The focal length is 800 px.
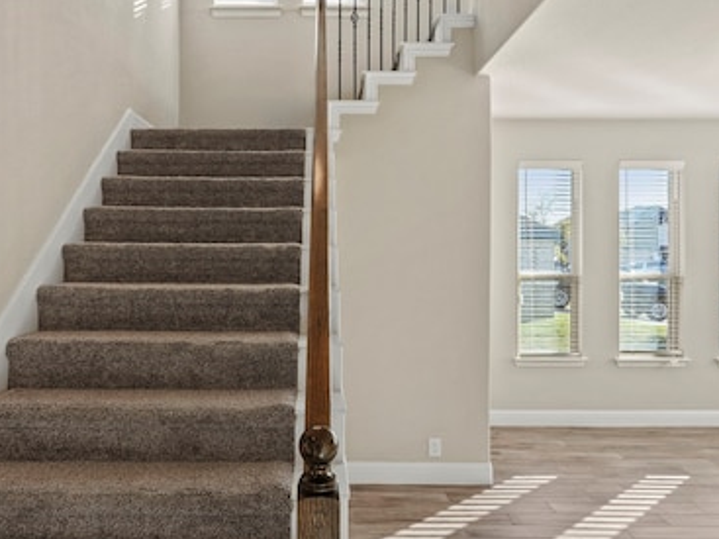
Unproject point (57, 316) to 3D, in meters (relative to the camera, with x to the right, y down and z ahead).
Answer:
(-1.23, 0.19, 3.18)

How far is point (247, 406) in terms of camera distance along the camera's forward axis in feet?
8.54

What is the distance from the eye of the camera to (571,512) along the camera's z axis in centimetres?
472

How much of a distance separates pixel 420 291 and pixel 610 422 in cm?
280

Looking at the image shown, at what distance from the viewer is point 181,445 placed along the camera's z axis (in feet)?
8.45

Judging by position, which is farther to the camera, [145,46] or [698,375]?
[698,375]

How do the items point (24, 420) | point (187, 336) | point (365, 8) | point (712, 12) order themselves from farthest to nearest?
point (365, 8)
point (712, 12)
point (187, 336)
point (24, 420)

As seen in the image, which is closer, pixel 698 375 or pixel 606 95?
pixel 606 95

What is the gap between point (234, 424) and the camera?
8.45ft

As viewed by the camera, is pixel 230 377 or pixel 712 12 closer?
pixel 230 377

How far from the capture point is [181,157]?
4479 mm

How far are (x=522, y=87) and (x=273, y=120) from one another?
6.29 ft

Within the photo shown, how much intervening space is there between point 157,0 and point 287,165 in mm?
1841

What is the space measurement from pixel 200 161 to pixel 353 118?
1194 millimetres

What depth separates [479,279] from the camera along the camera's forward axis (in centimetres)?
525

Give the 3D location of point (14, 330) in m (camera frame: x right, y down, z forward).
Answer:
(-1.32, 0.23, 2.98)

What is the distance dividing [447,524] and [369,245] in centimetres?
180

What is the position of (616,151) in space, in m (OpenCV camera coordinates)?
(2.24, -1.03, 7.08)

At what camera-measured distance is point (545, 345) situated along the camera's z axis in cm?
706

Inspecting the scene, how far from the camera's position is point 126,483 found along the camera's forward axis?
7.59ft

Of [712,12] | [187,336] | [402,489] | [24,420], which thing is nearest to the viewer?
[24,420]

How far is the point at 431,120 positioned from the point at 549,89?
1.06 m

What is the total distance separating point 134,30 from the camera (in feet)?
16.0
